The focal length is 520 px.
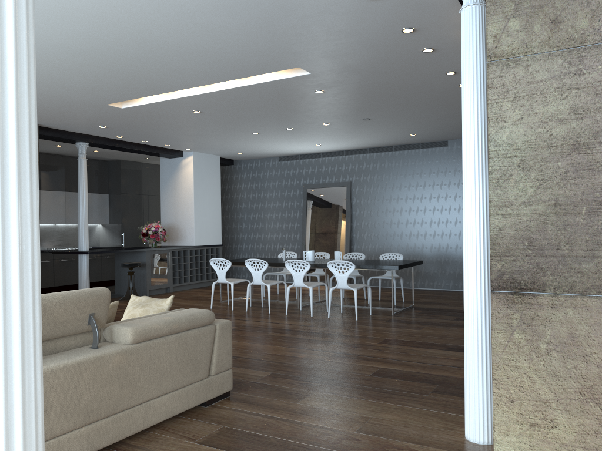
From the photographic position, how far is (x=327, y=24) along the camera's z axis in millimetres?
4371

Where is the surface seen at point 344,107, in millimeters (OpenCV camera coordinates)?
(616, -1680, 7429)

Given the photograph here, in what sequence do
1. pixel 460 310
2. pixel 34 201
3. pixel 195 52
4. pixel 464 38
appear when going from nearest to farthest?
pixel 34 201 < pixel 464 38 < pixel 195 52 < pixel 460 310

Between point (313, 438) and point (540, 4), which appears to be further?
point (313, 438)

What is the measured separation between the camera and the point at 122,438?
10.2 ft

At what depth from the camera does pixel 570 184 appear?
2123 millimetres

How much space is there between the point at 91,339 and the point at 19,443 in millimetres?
2874

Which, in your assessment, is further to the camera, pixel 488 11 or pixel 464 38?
pixel 464 38

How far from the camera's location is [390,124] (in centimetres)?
868

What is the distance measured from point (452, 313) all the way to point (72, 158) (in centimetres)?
894

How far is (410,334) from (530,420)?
4.05 m

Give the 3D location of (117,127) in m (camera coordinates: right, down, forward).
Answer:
(-3.01, -1.62, 8.55)

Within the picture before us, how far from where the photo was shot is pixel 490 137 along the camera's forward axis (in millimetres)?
2278

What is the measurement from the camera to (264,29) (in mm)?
4450

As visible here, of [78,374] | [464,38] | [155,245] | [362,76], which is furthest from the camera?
[155,245]

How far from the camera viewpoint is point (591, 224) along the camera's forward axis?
209 cm

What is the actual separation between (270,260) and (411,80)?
4231 mm

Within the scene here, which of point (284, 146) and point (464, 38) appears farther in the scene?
point (284, 146)

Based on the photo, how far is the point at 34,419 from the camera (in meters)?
0.60

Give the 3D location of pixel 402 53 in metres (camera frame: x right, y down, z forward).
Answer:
(1.01, -1.70, 5.14)

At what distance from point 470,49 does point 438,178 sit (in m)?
7.59

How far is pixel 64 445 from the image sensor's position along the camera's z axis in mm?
2761

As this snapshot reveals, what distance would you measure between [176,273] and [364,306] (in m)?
4.50
